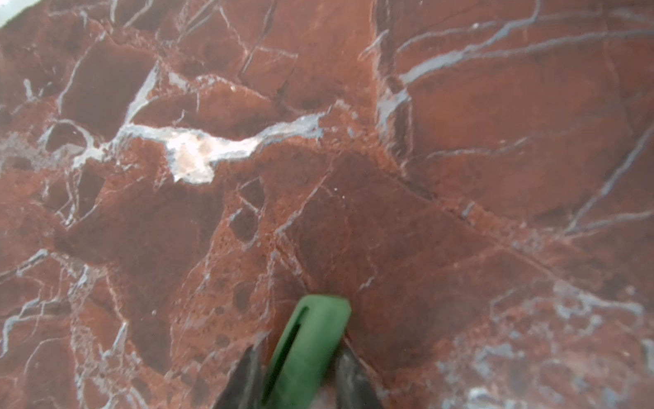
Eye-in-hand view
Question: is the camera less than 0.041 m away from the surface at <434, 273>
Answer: no

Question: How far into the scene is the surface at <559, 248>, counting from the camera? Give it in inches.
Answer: 3.9 in

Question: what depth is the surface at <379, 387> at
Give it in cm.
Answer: 9.8 cm

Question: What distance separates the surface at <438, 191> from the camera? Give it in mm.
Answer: 101 mm

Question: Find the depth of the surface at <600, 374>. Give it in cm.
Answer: 9.5 cm

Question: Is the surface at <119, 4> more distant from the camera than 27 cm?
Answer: no

